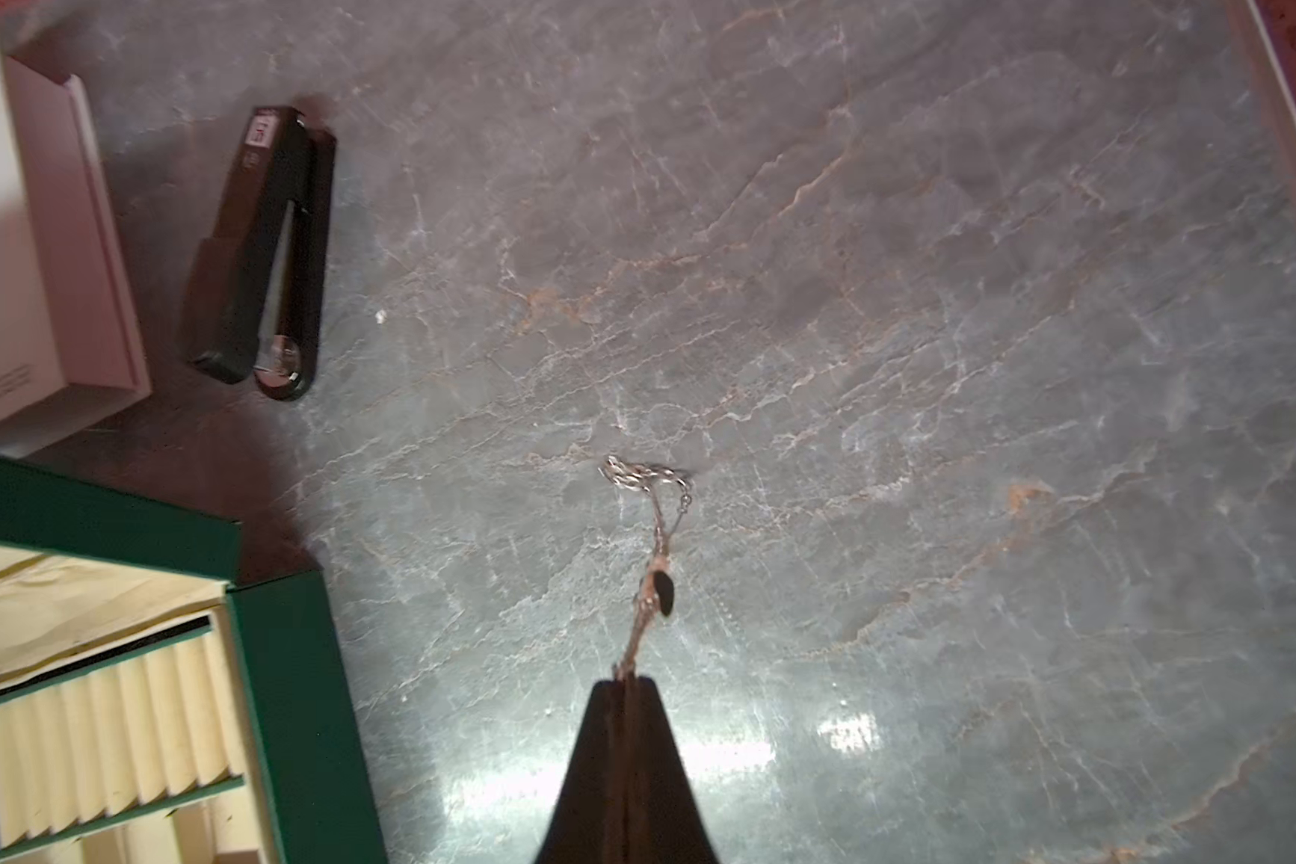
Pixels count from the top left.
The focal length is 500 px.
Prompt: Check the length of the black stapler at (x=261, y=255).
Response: approximately 6 inches

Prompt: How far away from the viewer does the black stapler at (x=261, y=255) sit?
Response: approximately 10 inches

